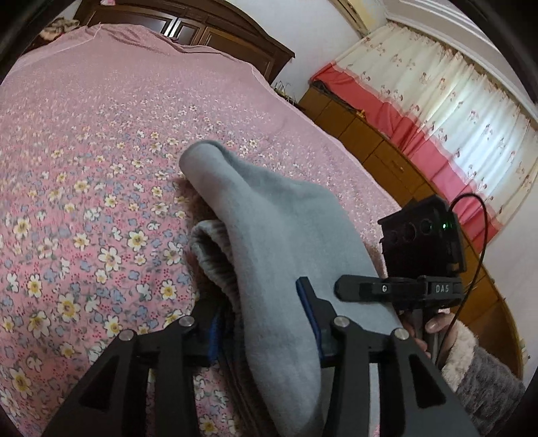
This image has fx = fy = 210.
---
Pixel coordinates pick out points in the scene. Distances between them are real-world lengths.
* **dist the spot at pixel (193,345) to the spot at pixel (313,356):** 5 centimetres.
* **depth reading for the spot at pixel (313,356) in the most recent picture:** 7 centimetres.
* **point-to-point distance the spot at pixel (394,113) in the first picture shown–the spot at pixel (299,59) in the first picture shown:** 119 centimetres.
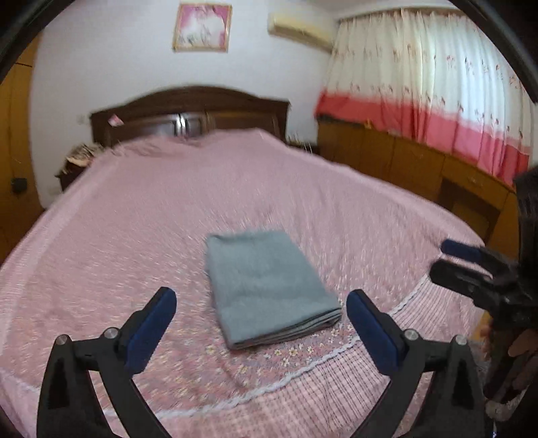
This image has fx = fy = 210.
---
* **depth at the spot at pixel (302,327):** 23 centimetres.
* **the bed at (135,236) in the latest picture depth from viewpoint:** 39 centimetres.
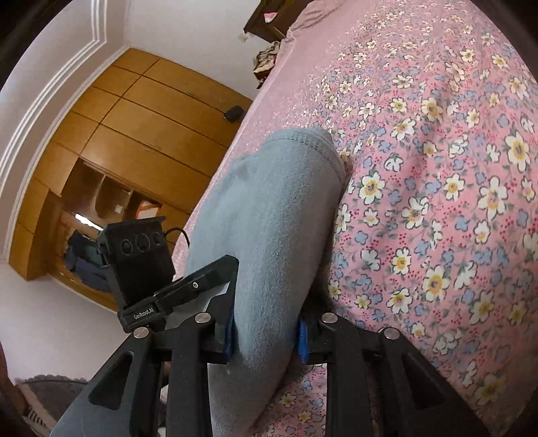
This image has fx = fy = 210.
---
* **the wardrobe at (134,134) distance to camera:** 173 centimetres.
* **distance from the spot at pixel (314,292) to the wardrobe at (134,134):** 242 centimetres.
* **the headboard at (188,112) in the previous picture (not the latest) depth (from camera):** 181 centimetres.
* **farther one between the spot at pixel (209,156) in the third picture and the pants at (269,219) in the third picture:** The spot at pixel (209,156) in the third picture.
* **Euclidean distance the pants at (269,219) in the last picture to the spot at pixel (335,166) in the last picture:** 4 centimetres.
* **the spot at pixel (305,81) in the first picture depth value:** 197 centimetres.
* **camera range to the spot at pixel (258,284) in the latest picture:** 8 centimetres.
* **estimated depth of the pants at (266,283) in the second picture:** 29 centimetres.
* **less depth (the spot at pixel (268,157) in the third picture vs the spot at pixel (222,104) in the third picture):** The spot at pixel (268,157) in the third picture.
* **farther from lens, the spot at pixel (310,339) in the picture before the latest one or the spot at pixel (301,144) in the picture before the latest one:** The spot at pixel (301,144) in the picture before the latest one.
